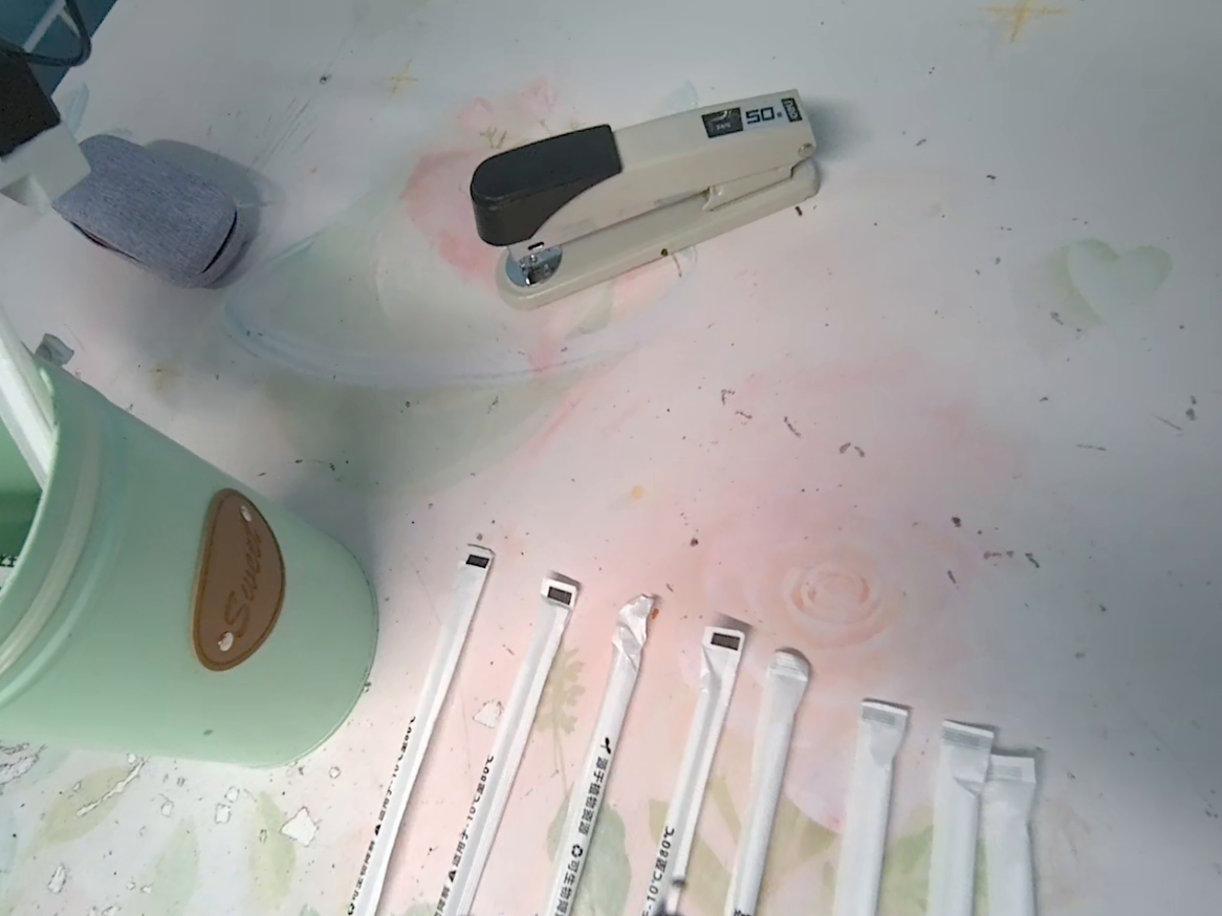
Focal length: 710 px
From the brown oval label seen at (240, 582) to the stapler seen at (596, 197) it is 20.8 centimeters.
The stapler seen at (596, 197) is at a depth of 30.6 centimeters.
